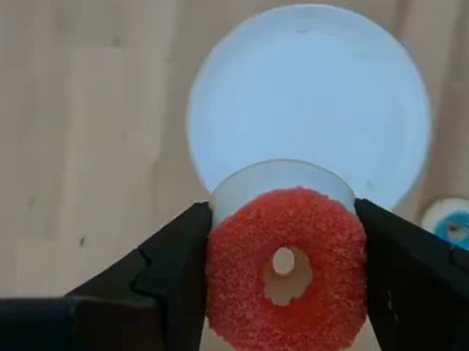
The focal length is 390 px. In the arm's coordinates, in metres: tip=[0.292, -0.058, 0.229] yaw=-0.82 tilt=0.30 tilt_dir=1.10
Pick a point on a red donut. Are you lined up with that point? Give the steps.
Red donut: pixel (287, 268)
Spot straight below the gripper: (276, 209)
Error right in the image ≈ 0.003 m
Error up in the image ≈ -0.010 m
Image right, in the arm's axes = (cos(yaw), sin(yaw)) = (cos(-0.82), sin(-0.82)) = (0.682, -0.731)
Image up, in the arm's axes = (-sin(yaw), cos(yaw)) = (0.731, 0.682)
Move = error right × image right + error up × image up = 0.003 × (0.682, -0.731) + (-0.010) × (0.731, 0.682) = (-0.005, -0.009) m
Target = tip + move = (0.292, -0.058) + (-0.005, -0.009) = (0.287, -0.067) m
Distance to move = √((-0.005)² + (-0.009)²) = 0.010 m
Lined up (within 0.02 m)? 0.010 < 0.02, so yes
